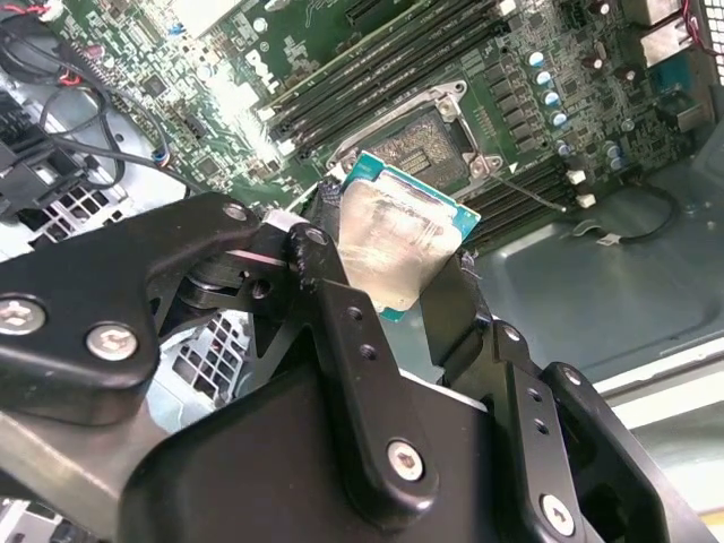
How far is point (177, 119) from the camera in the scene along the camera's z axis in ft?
0.96

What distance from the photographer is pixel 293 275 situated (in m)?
0.10

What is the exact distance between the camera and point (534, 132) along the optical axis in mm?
288

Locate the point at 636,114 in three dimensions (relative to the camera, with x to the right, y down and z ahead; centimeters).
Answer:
(17.5, -9.8, 28.0)

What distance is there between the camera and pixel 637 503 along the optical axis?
0.280 feet

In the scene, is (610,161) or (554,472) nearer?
(554,472)

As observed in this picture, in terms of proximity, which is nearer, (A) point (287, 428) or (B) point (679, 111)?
(A) point (287, 428)

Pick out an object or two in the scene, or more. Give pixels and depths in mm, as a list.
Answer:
- thin locking lever (535, 196): 310 mm

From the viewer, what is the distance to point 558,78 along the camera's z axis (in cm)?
27.0

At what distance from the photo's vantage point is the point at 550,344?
0.25m

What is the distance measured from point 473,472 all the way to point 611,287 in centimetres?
22.3

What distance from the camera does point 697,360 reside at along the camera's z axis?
0.19 meters

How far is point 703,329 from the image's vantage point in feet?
0.67

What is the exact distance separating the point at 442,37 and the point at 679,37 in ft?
0.40

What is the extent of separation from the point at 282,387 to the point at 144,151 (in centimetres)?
29.8

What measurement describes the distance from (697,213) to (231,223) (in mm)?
271

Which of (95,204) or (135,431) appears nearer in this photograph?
(135,431)

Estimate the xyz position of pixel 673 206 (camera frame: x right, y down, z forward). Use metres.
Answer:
(0.190, -0.038, 0.268)
